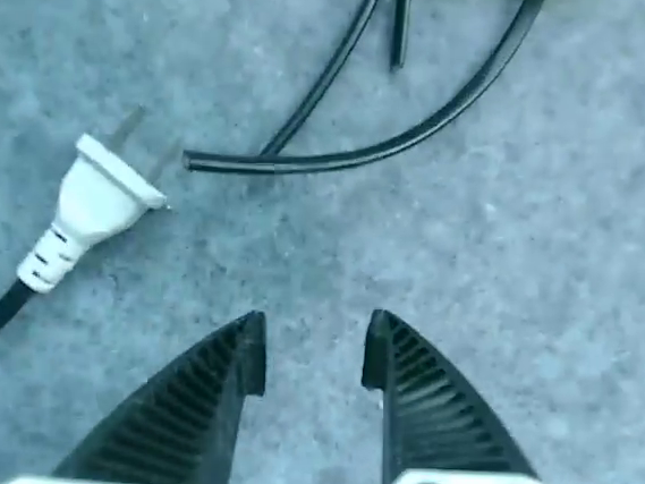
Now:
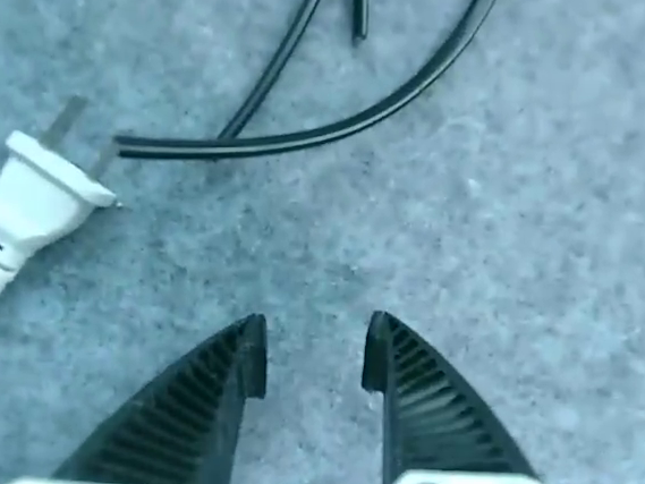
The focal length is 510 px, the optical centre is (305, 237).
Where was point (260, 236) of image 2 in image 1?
[294, 243]
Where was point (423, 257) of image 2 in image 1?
[439, 272]
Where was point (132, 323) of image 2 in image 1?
[173, 315]
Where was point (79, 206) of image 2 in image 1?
[137, 207]
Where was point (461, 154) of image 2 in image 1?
[480, 180]
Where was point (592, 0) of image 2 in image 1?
[611, 46]
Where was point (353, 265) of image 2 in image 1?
[375, 276]
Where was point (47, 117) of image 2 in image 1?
[111, 122]
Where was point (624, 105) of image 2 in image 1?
[632, 145]
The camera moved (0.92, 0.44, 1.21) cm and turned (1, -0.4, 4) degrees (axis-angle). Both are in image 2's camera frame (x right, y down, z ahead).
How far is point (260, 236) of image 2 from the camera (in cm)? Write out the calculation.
In image 1: (294, 243)
Lens distortion: small
Without the rotation = (294, 243) rotated by (-1, 0.4, -4) degrees = (298, 253)
Parallax in x = 298 - 260 = 38 px
Pixels from centre = 298 - 305 = -7 px
Depth = (focal length * move right - pixels from centre * move ahead) / parallax = (510 * 0.92 - (-7) * 1.21) / 38 = (469.2 - (-8.47)) / 38 = 477.67 / 38 = 12.6 cm
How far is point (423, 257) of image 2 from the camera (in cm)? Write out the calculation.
In image 1: (439, 272)
Lens distortion: small
Without the rotation = (439, 272) rotated by (-1, 0.4, -4) degrees = (445, 271)
Parallax in x = 445 - 423 = 22 px
Pixels from centre = 445 - 305 = 140 px
Depth = (focal length * move right - pixels from centre * move ahead) / parallax = (510 * 0.92 - 140 * 1.21) / 22 = (469.2 - 169.4) / 22 = 299.8 / 22 = 13.6 cm
